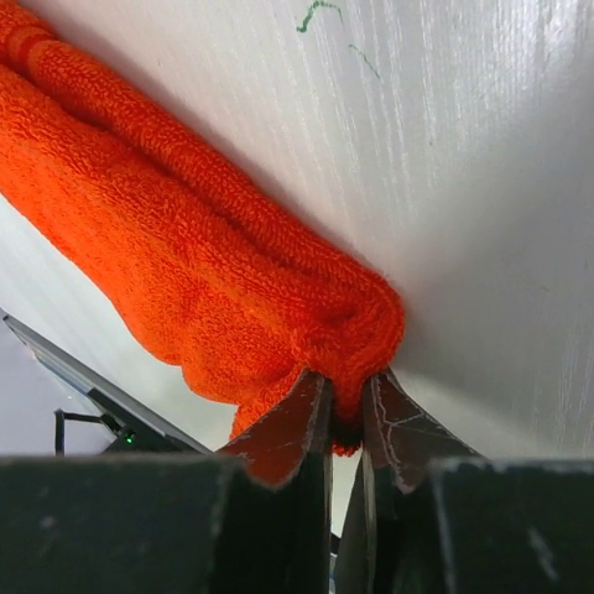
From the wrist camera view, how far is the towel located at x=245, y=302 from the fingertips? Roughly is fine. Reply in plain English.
The towel is 0.03 m away.

